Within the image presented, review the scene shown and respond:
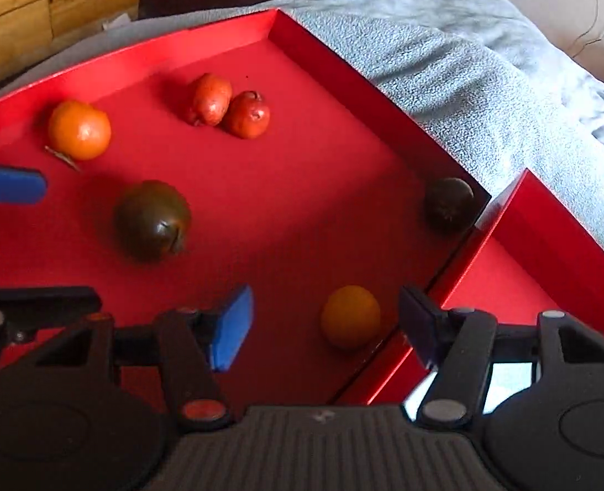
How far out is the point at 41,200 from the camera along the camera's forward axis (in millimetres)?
202

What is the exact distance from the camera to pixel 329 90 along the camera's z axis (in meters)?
0.321

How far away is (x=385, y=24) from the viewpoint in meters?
0.351

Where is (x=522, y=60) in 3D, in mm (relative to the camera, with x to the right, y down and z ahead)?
(396, -323, 605)

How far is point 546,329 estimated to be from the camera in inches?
3.13

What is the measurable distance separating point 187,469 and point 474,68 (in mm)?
387

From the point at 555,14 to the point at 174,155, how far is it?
1.869 meters

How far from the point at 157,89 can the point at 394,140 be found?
18.4 centimetres

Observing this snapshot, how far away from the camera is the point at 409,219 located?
281 millimetres

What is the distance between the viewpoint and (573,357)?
0.074 meters

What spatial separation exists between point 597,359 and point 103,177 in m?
0.246

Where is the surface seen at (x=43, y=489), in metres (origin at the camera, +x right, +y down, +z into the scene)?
(-0.034, 0.033, 0.039)

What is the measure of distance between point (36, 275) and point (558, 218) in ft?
1.099

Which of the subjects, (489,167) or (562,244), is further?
(489,167)

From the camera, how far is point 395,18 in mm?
629

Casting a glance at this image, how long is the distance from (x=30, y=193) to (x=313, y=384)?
0.171 metres

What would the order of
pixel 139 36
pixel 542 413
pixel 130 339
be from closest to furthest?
pixel 542 413, pixel 130 339, pixel 139 36

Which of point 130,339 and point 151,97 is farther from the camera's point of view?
point 151,97

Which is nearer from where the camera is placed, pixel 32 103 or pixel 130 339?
pixel 130 339

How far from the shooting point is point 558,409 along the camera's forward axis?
53mm

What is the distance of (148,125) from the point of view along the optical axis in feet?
0.822

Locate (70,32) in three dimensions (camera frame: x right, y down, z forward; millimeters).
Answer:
(-879, -752, 1195)

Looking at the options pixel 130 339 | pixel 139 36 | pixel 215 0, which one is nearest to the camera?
pixel 130 339
